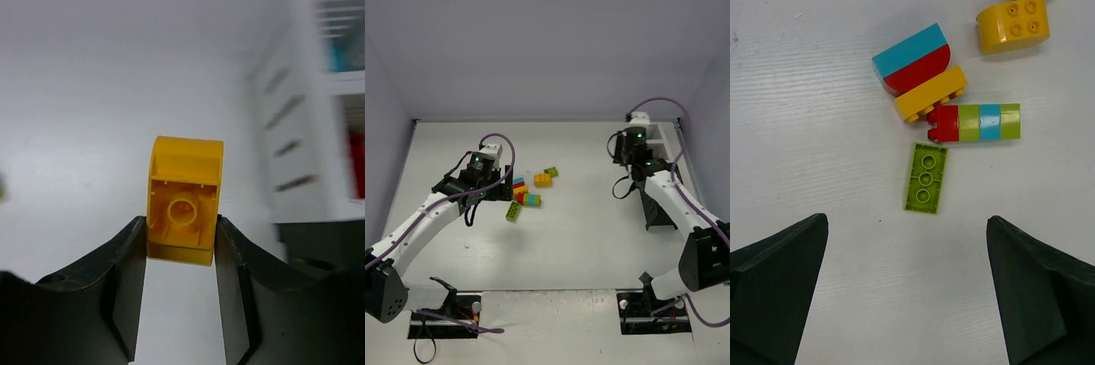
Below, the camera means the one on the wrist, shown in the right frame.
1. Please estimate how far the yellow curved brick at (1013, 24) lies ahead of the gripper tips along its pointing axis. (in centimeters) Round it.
18 cm
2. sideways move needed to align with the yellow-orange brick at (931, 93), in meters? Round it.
right: 0.02 m
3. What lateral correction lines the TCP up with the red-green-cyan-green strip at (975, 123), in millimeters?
right: 58 mm
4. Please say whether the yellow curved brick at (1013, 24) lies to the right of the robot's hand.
yes
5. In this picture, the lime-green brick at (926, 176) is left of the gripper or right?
right
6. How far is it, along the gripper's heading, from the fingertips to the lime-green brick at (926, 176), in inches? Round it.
4 in
